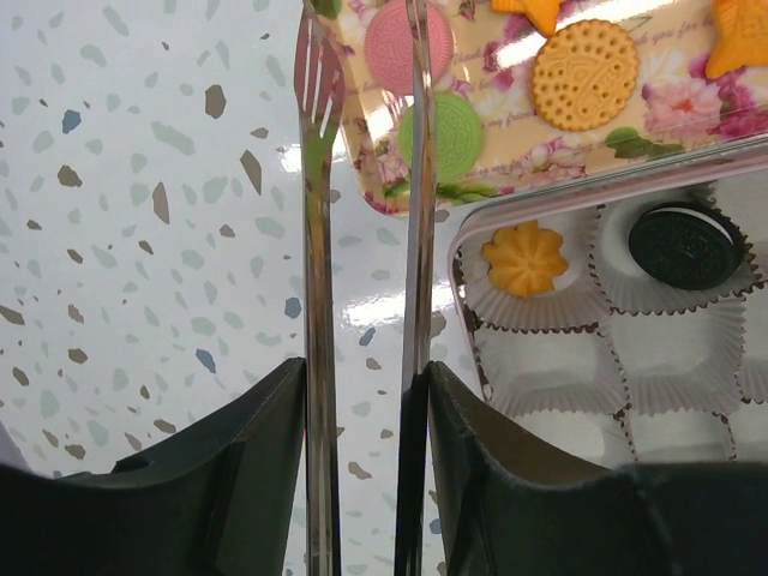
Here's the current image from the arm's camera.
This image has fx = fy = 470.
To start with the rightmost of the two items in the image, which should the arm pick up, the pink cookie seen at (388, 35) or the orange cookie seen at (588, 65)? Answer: The orange cookie.
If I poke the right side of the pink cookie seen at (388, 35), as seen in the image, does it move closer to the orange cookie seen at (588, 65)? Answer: No.
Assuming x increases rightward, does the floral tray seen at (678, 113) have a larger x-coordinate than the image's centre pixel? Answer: Yes.
